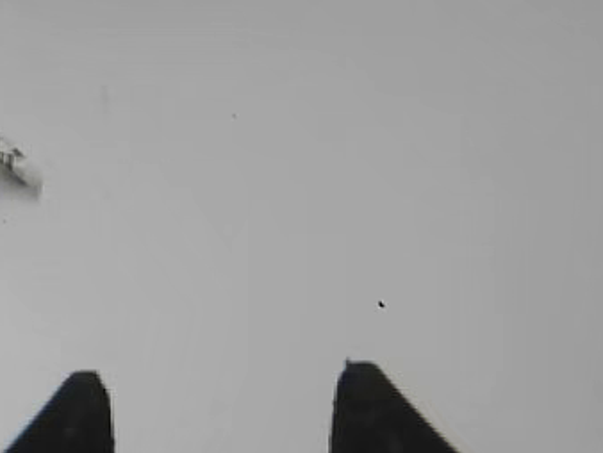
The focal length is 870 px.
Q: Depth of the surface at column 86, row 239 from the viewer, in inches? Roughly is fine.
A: That's 14 inches.
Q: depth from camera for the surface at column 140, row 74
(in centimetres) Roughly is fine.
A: Roughly 41 centimetres.
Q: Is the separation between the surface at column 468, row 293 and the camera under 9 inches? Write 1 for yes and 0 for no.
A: 0
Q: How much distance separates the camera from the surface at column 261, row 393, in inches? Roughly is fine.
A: Around 13 inches.
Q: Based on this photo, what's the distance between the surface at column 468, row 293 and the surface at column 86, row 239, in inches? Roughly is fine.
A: Close to 6 inches.
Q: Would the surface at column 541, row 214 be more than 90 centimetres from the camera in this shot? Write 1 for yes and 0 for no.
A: 0
